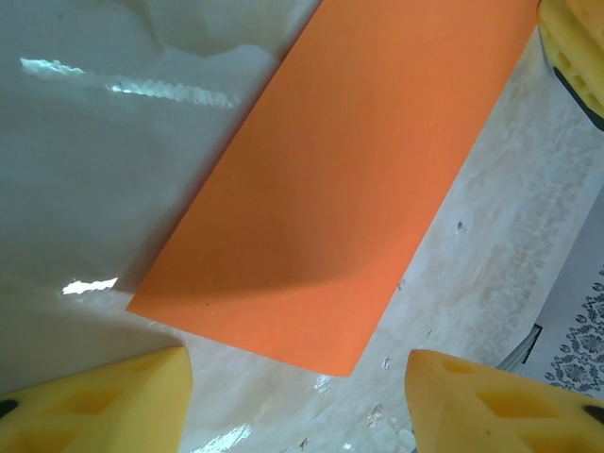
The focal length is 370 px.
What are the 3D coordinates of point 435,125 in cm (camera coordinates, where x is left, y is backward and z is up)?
(-5.0, -13.3, 3.7)

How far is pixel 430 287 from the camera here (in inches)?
7.59

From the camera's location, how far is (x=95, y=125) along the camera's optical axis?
0.201ft

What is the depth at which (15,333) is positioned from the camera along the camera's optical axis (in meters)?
0.065

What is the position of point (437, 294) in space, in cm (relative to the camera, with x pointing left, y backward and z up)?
(-7.8, -20.4, -3.6)

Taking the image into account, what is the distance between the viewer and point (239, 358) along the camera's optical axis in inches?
4.32

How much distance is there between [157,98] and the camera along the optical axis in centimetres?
6.6

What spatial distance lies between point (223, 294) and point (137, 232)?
0.094 ft

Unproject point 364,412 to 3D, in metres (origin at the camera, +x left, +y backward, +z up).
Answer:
(-0.037, -0.200, -0.099)

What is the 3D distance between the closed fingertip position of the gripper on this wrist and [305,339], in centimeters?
3.4

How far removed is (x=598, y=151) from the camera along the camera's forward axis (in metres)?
0.373

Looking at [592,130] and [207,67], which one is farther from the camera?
[592,130]

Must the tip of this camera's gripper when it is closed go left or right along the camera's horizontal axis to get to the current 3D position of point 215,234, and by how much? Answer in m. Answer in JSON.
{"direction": "left", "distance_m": 0.019}

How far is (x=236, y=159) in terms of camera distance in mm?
81

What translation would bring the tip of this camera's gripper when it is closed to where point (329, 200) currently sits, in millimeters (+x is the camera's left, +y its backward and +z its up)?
(-9, -14, 43)

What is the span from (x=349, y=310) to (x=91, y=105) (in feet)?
0.360

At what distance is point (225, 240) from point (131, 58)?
4.2 centimetres

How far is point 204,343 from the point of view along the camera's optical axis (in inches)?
3.86

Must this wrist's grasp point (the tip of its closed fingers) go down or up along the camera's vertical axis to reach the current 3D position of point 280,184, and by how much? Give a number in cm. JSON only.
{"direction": "up", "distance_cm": 4.5}

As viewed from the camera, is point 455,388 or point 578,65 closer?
point 455,388

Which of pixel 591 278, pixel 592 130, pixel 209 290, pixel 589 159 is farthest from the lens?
pixel 591 278

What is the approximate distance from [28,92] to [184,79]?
0.025 meters

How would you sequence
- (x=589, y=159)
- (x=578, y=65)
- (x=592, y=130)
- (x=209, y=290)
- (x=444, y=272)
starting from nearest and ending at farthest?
(x=209, y=290) < (x=578, y=65) < (x=444, y=272) < (x=592, y=130) < (x=589, y=159)

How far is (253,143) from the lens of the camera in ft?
0.271

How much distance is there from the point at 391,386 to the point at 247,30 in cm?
20.1

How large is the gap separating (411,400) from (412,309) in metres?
0.105

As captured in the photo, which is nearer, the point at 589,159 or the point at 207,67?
the point at 207,67
